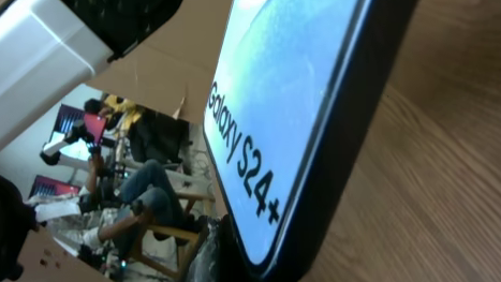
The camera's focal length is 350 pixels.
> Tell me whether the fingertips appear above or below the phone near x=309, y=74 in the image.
below
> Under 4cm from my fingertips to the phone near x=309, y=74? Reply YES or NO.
NO
